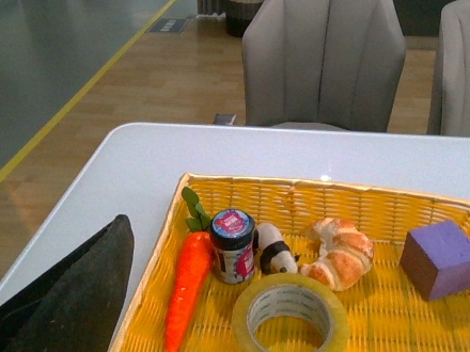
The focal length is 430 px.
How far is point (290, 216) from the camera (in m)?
0.559
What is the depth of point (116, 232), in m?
0.092
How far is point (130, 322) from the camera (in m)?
0.389
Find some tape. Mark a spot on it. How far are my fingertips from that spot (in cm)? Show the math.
Where the fingertips would meet: pixel (298, 233), depth ~ 10.2 cm
Tape: pixel (281, 294), depth ~ 43.8 cm
Ahead = object depth - fingertip depth = 43.8 - 10.2 = 33.6 cm
Right of the fingertips ~ 1.2 cm
Down from the fingertips ~ 13.5 cm
Total distance = sqrt(ahead**2 + right**2 + down**2) = sqrt(33.6**2 + 1.2**2 + 13.5**2) = 36.2 cm
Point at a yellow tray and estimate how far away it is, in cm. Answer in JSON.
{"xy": [412, 345], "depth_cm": 43.6}
